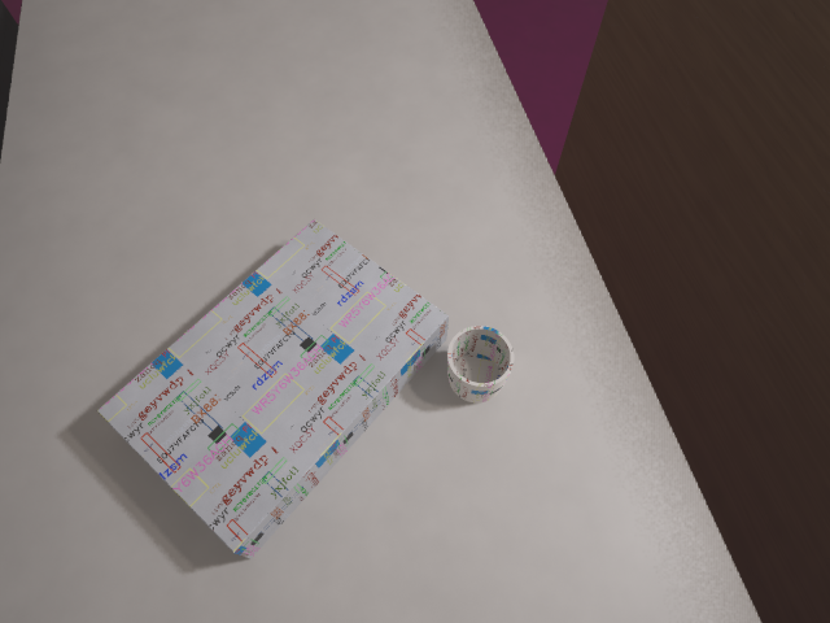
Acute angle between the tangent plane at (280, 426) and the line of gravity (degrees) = 90
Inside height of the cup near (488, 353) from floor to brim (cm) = 4.6
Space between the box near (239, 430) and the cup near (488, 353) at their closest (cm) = 1.6
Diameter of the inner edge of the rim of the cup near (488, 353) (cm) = 4.9
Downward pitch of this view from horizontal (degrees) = 62
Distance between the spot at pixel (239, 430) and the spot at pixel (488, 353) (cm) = 22.2
